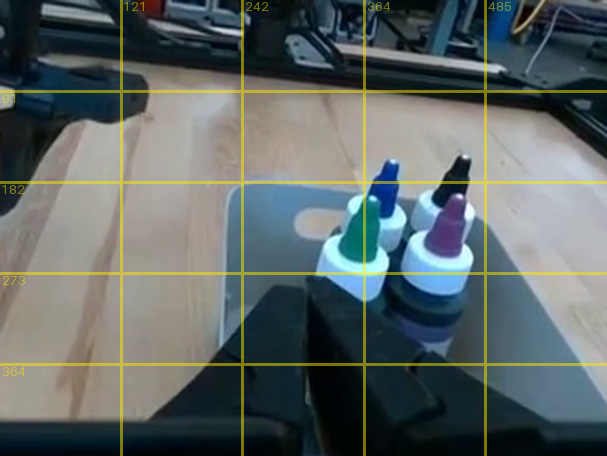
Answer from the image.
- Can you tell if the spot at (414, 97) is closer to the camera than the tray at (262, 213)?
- nope
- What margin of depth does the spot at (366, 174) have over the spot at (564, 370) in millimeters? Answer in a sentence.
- The spot at (366, 174) sits 273 millimeters further back.
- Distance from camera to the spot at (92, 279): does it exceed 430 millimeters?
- nope
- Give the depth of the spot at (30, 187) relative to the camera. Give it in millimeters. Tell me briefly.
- 402 millimeters or so.
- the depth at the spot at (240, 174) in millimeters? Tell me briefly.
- Roughly 477 millimeters.
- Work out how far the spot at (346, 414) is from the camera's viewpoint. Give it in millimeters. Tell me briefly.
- Roughly 80 millimeters from the viewpoint.
